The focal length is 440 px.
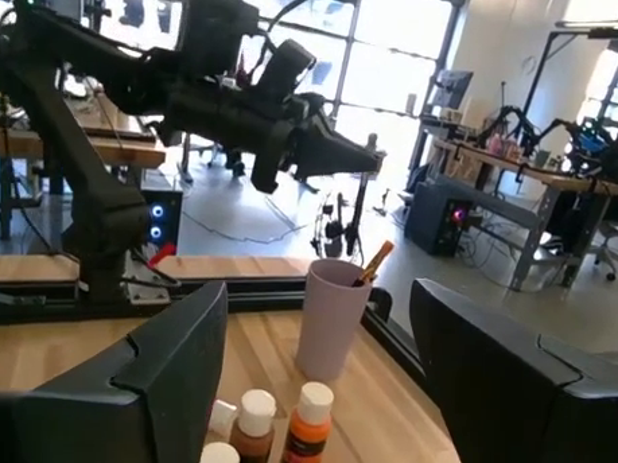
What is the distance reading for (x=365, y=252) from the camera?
3334 mm

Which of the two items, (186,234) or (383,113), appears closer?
(186,234)

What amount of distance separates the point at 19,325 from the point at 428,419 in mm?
491

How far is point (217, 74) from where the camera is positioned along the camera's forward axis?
1.322ft

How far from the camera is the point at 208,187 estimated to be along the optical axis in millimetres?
4126

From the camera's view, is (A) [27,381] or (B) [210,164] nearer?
(A) [27,381]

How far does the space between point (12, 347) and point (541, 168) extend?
3405 mm

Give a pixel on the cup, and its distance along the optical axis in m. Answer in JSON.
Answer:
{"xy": [329, 319], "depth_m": 0.502}

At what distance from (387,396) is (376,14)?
5.001 m

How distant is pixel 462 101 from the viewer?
4021 millimetres

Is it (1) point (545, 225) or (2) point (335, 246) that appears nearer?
(2) point (335, 246)

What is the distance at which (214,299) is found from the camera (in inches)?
3.62

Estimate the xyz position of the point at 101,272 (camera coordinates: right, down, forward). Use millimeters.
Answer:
(-262, 52, 539)

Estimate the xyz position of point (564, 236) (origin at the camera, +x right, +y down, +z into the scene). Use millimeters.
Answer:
(1947, 35, 3415)

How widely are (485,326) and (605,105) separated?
4844mm

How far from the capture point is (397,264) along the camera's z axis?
3.280 meters

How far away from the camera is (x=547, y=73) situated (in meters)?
3.981

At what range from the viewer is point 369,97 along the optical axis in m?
5.024
